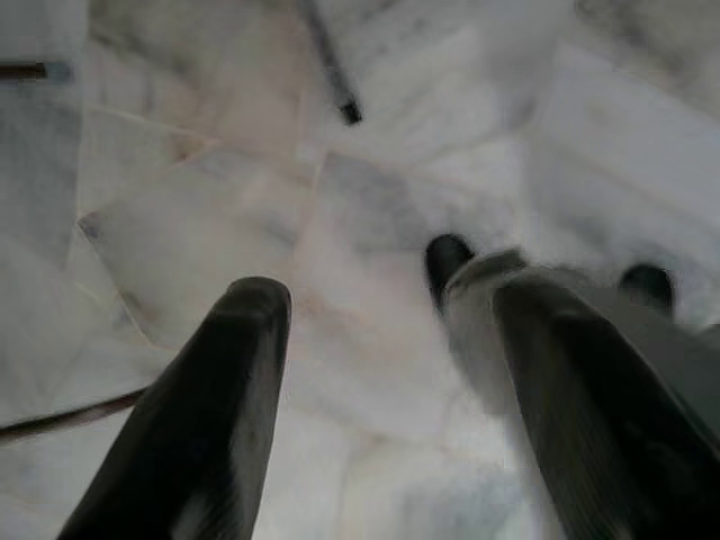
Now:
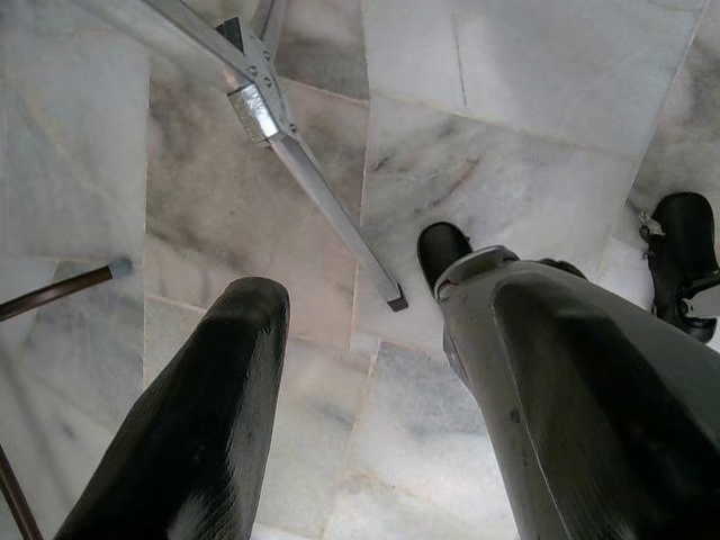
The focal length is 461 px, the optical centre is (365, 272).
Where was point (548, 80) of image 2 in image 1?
out of view
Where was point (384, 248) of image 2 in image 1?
[334, 51]
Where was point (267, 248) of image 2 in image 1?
[214, 52]
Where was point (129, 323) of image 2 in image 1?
[65, 136]
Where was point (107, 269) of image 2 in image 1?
[42, 69]
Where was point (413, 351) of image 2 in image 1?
[360, 162]
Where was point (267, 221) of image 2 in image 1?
[215, 23]
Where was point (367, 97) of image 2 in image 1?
out of view
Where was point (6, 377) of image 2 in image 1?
out of view
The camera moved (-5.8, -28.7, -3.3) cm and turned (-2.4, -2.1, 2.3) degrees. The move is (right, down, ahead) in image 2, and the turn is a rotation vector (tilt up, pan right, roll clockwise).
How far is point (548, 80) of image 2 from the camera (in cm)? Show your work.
In image 1: out of view, so can't triangulate
Estimated depth ~ 58.2 cm
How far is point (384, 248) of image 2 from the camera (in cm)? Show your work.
In image 1: (334, 51)
Lens distortion: small
With the camera's turn undone = (334, 51) rotated by (2.4, 2.1, -2.3) degrees = (341, 28)
Shift in y = 28 - 248 = -220 px
Pixels from centre = 28 - 272 = -244 px
Depth = (focal length * move down - pixels from centre * move ahead) / shift = (461 * (-28.7) - (-244) * (-3.3)) / (-220) = (-13230.7 - 805.2) / (-220) = -14035.9 / (-220) = 63.8 cm
